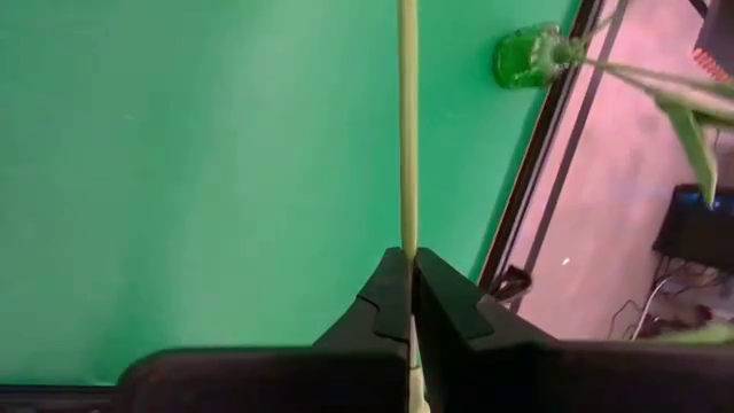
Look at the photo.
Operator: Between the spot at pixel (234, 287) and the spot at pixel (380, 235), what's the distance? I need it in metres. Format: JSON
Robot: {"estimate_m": 0.16}
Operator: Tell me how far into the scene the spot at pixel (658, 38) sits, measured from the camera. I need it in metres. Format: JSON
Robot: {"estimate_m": 1.92}
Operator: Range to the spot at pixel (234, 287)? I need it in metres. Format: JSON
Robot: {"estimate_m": 0.36}
